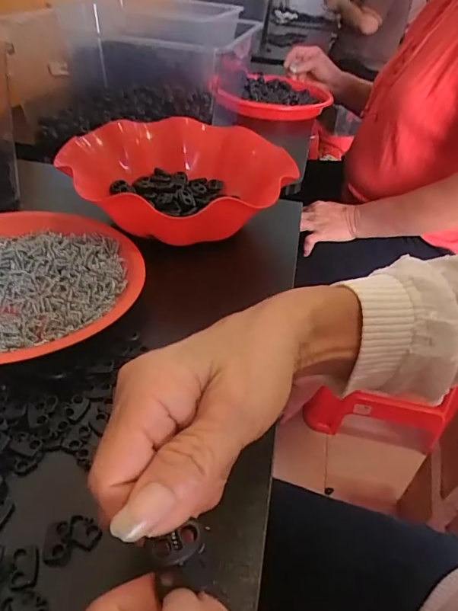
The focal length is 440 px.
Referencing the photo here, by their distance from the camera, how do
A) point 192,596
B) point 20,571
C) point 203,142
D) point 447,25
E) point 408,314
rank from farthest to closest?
1. point 447,25
2. point 203,142
3. point 408,314
4. point 20,571
5. point 192,596

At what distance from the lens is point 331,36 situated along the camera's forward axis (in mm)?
2492

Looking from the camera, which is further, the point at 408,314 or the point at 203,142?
the point at 203,142

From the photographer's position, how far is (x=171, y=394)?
17.0 centimetres

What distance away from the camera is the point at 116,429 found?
165 mm

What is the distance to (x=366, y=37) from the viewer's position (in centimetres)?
231.8

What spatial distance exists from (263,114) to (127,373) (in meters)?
0.742

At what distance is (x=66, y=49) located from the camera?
857mm

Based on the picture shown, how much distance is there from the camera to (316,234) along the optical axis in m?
0.804

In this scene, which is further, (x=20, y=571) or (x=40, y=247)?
(x=40, y=247)

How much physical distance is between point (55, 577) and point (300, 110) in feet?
2.652

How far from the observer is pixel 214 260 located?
562 mm

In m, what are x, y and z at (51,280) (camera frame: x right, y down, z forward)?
(-0.146, -0.020, 0.361)

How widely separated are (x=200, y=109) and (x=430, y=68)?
1.270 feet

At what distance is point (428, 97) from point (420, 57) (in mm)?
100

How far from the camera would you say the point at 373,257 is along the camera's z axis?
0.805 m

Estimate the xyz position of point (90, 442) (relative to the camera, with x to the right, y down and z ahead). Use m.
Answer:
(-0.081, 0.080, 0.259)

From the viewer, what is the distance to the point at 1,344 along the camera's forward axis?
30.0 cm

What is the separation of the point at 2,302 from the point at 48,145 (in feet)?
1.223

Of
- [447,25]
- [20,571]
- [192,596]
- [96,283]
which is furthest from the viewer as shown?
[447,25]

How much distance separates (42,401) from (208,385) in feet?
0.470

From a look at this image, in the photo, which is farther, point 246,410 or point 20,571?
point 20,571

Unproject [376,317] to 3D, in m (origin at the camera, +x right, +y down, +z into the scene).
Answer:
(0.090, 0.007, 0.268)
